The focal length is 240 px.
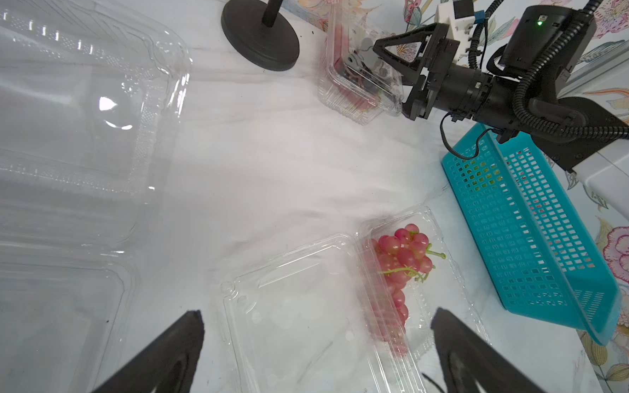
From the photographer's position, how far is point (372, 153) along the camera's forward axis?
0.372 meters

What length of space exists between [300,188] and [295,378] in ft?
0.558

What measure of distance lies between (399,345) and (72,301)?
26.3cm

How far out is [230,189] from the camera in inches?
9.28

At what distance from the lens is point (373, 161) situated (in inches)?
14.38

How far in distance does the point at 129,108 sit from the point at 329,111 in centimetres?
24.0

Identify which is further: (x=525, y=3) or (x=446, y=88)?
(x=525, y=3)

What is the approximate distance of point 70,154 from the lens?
18.3 centimetres

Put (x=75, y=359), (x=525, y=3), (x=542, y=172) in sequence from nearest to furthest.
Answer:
(x=75, y=359)
(x=525, y=3)
(x=542, y=172)

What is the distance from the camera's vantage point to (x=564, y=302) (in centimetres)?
31.6

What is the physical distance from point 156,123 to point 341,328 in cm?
25.7

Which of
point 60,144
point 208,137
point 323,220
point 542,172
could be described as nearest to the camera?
point 60,144

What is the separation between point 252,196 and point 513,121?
1.017ft

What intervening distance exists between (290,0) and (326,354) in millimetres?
483

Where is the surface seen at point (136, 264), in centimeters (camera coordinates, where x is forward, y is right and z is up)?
(17.9, -13.1, -4.7)

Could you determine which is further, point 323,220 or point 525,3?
point 525,3

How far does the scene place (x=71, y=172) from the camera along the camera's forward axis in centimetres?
17.9

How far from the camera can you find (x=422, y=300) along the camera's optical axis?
12.28 inches

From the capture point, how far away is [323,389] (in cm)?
21.3

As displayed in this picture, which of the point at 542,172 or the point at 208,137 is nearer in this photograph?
the point at 208,137

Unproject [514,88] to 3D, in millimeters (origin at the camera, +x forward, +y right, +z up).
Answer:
(271, 236, 119)

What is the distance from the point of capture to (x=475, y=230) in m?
0.421

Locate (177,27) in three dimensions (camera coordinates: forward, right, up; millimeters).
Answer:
(273, -158, 184)
